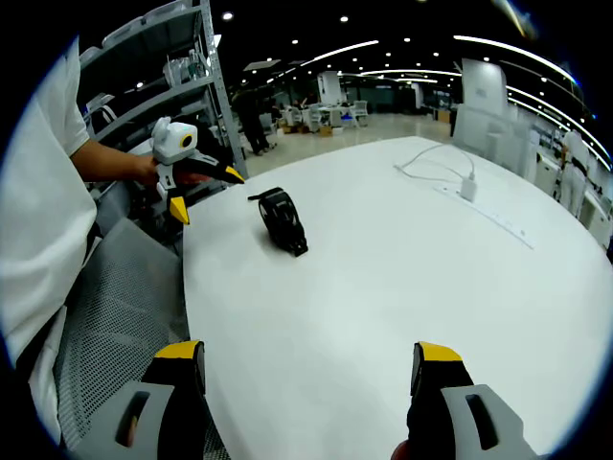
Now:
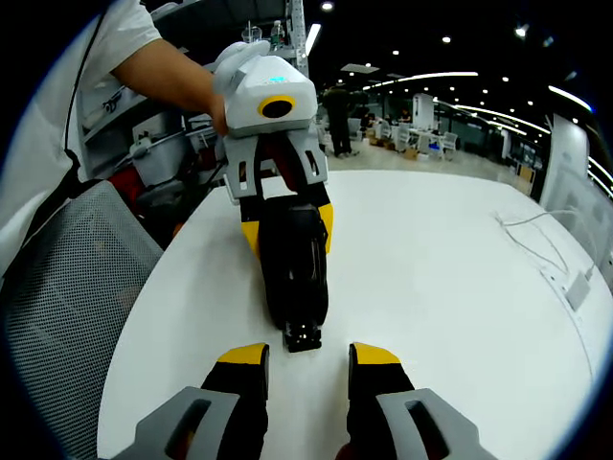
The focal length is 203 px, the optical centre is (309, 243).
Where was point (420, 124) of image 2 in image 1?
[329, 100]
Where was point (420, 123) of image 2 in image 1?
[328, 99]
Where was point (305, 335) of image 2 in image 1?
[299, 246]
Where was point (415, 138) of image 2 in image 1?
[326, 115]
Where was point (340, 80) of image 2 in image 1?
[244, 80]
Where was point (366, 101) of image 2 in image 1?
[272, 92]
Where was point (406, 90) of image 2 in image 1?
[309, 72]
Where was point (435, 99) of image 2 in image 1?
[339, 73]
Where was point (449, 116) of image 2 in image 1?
[356, 85]
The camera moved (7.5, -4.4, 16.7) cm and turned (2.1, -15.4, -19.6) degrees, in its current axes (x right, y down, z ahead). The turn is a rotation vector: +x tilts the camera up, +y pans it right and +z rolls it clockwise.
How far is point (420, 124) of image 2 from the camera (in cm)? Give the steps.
Same point in image 1: (329, 100)
Lens distortion: too large to triangulate
Depth by eye ≈ 386.8 cm
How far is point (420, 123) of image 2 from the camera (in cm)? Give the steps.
Same point in image 1: (328, 99)
Lens distortion: too large to triangulate
Depth by eye ≈ 388.6 cm
